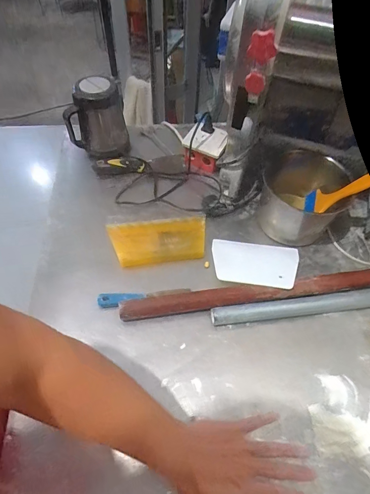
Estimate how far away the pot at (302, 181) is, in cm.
60.1
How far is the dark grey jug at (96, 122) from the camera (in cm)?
65.0
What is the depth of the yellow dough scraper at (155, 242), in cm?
56.5
